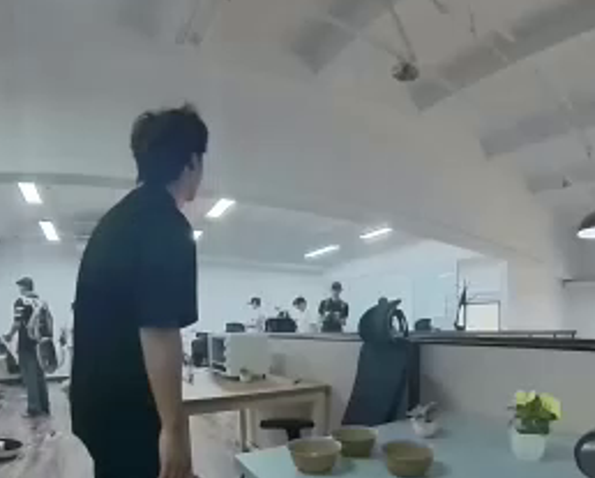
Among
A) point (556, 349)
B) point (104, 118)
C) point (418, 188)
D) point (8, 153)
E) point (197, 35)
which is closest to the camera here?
point (556, 349)

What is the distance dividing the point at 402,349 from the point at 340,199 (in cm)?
264.7

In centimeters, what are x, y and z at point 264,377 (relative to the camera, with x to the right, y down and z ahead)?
(-20.4, 81.0, 193.5)

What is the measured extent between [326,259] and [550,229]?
403.5cm

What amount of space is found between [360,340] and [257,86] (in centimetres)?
268.2

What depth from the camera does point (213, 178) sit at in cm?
293.1

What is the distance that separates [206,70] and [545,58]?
10.719ft

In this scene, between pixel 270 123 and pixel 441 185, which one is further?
pixel 441 185

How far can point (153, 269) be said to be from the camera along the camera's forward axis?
0.772 meters

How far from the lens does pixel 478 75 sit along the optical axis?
3497 mm

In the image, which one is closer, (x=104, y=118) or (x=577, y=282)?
(x=104, y=118)

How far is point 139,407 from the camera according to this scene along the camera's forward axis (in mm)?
688

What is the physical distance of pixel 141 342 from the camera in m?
0.726

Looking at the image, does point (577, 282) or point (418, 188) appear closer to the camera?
point (418, 188)

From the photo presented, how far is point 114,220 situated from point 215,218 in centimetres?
482.2

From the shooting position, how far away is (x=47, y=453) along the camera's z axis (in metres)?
2.188

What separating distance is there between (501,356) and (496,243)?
15.066ft

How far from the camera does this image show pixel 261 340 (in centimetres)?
199.1

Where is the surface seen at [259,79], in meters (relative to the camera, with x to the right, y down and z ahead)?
(-0.353, -1.515, 3.334)

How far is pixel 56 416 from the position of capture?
3.308m

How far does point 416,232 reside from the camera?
4315 mm

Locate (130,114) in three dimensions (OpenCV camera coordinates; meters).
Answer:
(-1.258, -1.003, 2.609)

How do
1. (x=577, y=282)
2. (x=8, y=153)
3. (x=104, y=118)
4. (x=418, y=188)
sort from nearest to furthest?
(x=8, y=153) → (x=104, y=118) → (x=418, y=188) → (x=577, y=282)
